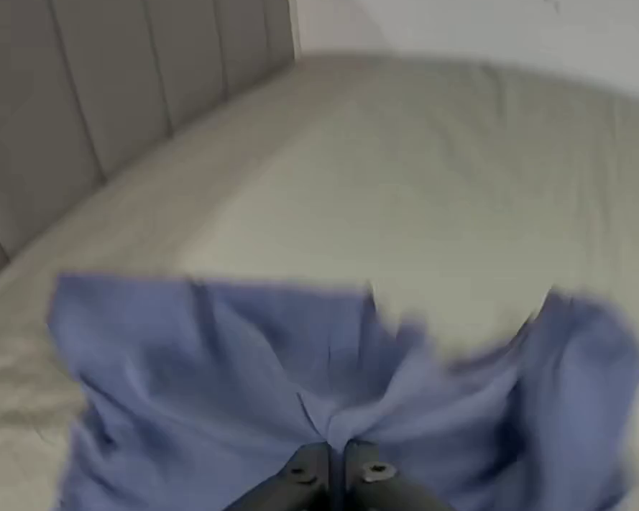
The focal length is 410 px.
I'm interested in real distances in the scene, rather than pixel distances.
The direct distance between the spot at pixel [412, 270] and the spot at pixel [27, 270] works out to 0.40m.
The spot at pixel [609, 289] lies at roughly 0.29m from the camera.
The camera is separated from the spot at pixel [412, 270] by 0.33m.
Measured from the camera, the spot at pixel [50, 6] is 0.35m away.
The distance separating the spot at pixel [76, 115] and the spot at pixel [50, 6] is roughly 0.14m.
